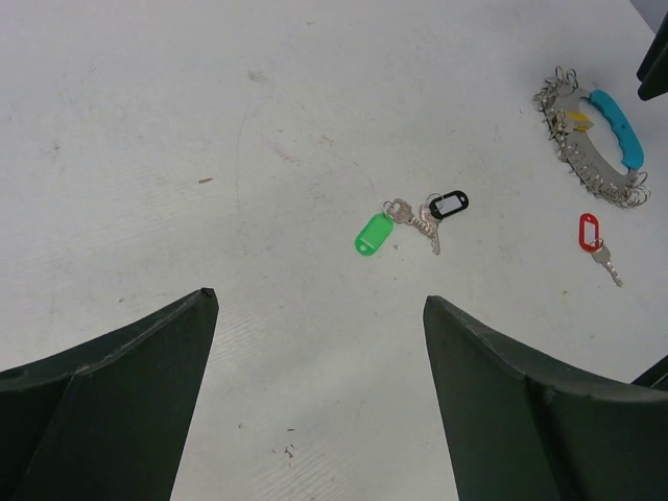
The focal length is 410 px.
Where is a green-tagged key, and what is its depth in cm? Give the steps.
Location: (379, 227)
Endpoints: (359, 253), (387, 217)
Apparent size = √((387 - 359)² + (253 - 217)²) = 46 px
Physical size ≈ 4.5 cm
Depth = focal length × physical size / apparent size = 410 × 4.5 / 46 = 40.1 cm
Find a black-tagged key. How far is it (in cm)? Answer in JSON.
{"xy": [444, 206], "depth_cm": 41.7}
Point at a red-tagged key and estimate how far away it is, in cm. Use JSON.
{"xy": [590, 239], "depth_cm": 45.3}
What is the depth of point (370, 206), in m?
0.40
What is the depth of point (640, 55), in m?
0.59
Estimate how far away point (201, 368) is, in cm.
13.7
